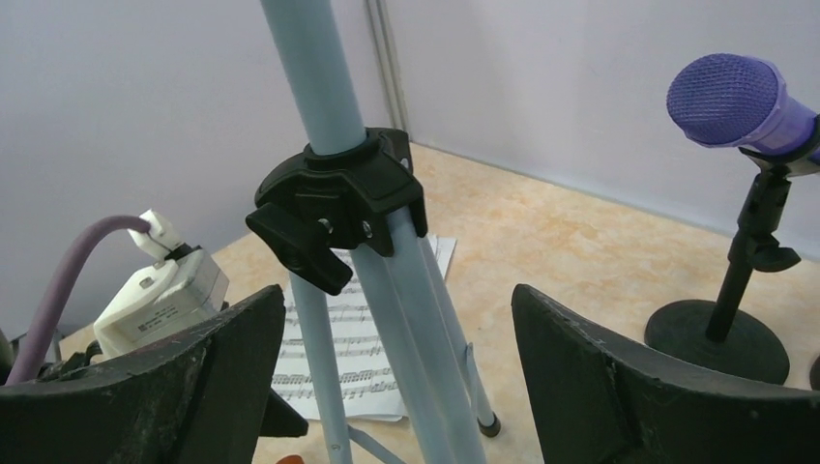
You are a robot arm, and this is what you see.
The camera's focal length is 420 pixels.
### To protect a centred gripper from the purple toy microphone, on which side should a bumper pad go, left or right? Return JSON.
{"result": "right"}

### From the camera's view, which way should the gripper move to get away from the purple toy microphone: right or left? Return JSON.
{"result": "left"}

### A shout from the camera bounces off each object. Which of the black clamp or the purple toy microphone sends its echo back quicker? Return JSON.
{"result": "the black clamp"}

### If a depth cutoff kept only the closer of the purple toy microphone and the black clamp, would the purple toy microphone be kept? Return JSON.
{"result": "no"}

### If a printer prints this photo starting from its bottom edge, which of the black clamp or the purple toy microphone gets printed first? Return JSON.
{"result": "the black clamp"}

